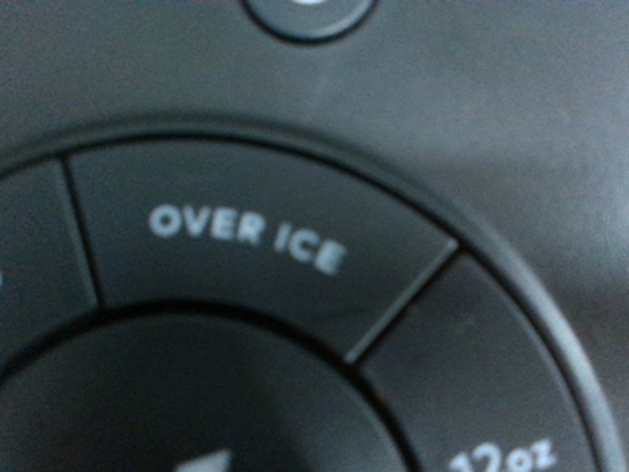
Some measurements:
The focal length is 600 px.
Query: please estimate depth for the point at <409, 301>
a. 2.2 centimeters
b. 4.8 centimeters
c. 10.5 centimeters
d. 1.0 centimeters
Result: b. 4.8 centimeters
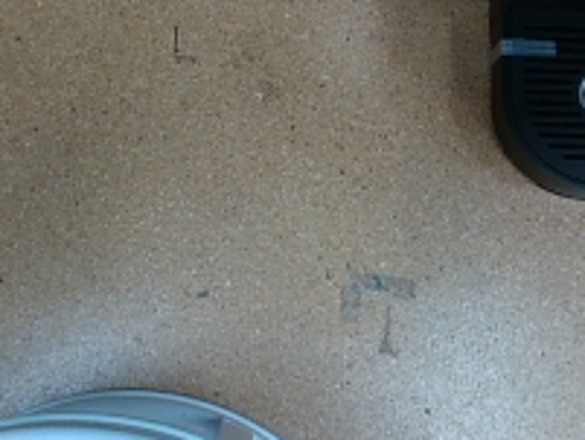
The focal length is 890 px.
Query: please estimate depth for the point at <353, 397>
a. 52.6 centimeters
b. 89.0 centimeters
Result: a. 52.6 centimeters
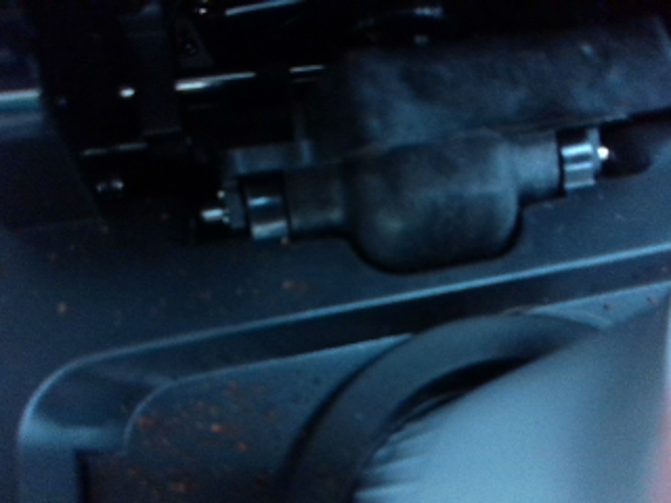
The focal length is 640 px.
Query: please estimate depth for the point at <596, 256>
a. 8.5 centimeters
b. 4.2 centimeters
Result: a. 8.5 centimeters
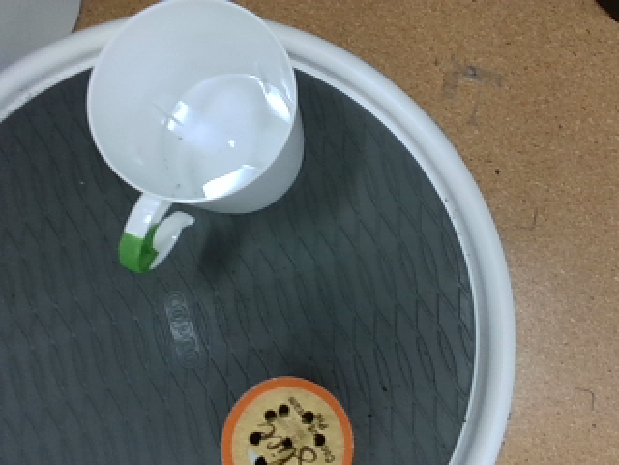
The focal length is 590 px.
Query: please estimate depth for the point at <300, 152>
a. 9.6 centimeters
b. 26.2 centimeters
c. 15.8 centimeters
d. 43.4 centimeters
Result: b. 26.2 centimeters
